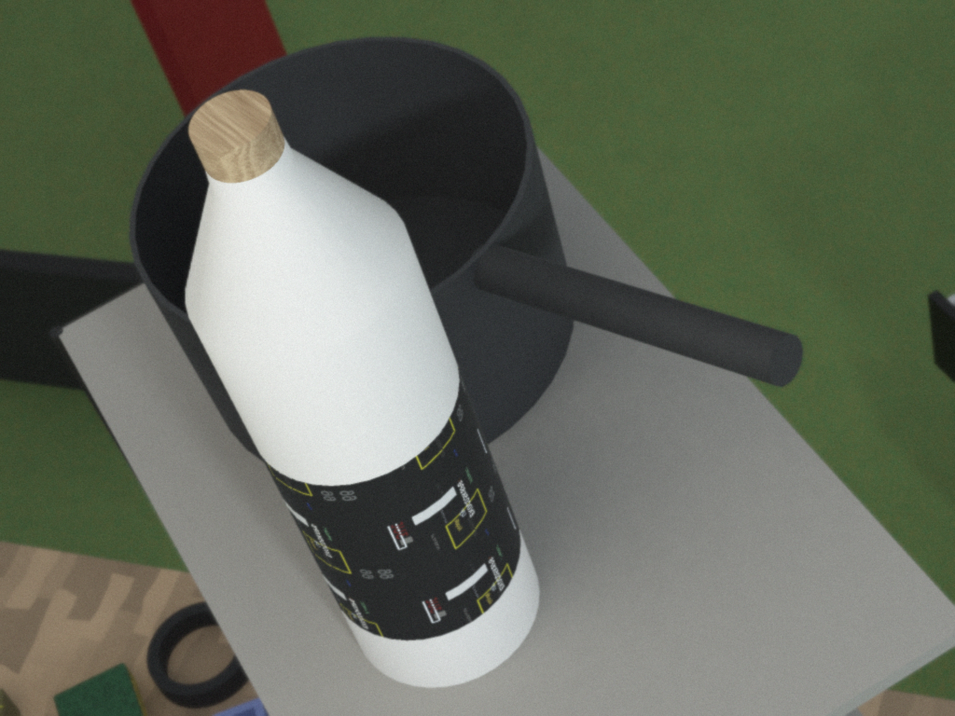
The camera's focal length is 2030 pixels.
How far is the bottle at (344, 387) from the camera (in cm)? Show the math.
Actual size ≈ 8.5 cm
Edge pixels: (251, 434), (446, 337)
Size in pixels = √((446 - 251)² + (434 - 337)²) = 218 px
Distance from the camera = focal length × actual size / size in pixels = 2030 × 8.5 / 218 = 79.2 cm
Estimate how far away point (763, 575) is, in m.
0.903
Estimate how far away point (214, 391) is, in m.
0.983
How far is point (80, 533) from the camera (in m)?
3.029
